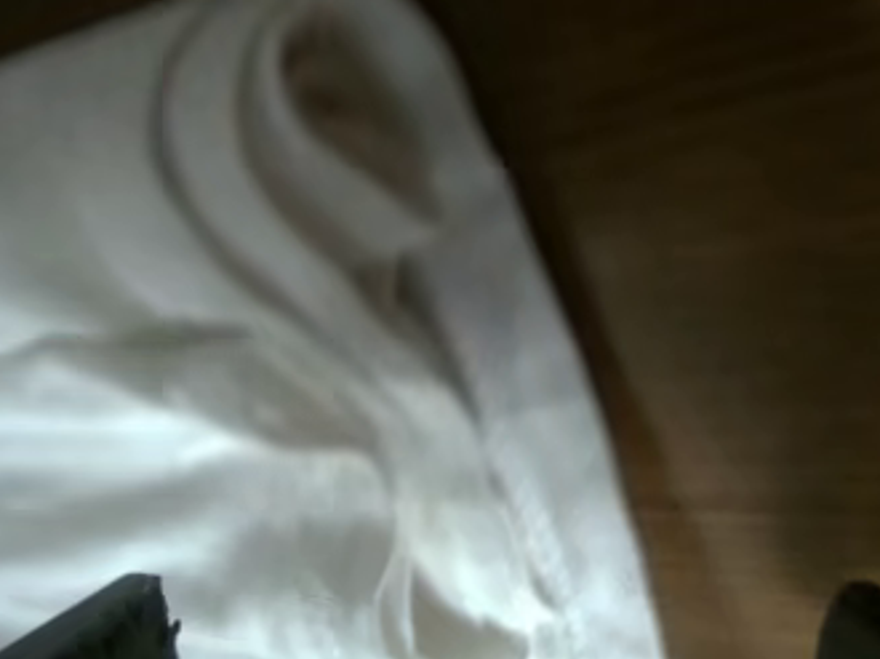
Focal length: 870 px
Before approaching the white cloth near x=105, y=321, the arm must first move 2.2 inches left and 0.7 inches up.
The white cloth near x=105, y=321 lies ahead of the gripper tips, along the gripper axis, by 1.6 inches.
